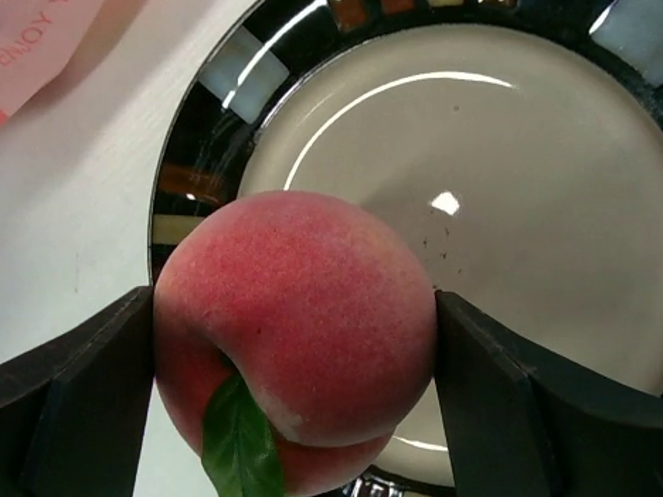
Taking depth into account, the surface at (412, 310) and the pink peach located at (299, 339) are 2.7 cm apart.
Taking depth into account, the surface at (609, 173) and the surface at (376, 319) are 10.1 cm apart.
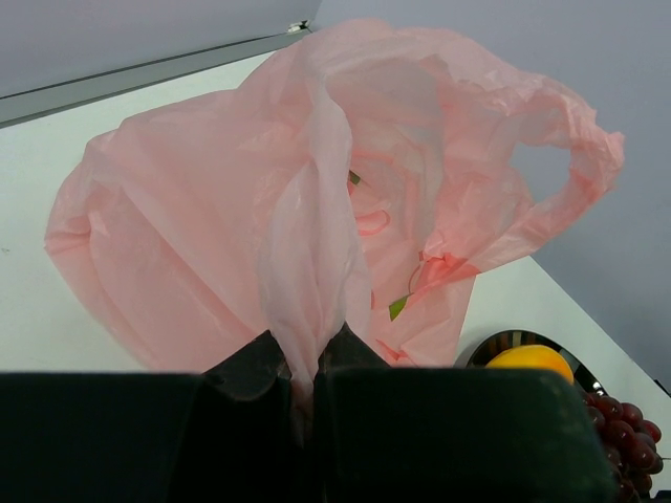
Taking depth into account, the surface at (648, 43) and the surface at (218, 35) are 44.0 cm apart.
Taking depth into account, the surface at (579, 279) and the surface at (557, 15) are 32.9 cm apart.
